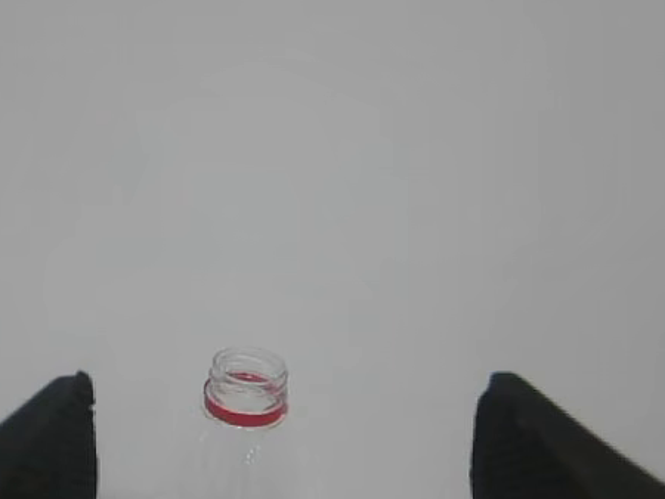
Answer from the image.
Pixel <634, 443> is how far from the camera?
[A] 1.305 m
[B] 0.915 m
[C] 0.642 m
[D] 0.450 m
D
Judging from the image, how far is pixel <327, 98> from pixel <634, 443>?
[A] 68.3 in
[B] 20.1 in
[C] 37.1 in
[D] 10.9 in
D
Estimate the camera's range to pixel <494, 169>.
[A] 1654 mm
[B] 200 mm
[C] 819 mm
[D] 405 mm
D
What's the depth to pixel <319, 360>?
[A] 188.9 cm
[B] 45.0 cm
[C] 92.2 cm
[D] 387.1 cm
B
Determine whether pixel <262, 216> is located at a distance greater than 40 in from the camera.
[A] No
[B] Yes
A
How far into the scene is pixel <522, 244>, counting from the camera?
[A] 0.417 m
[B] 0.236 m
A
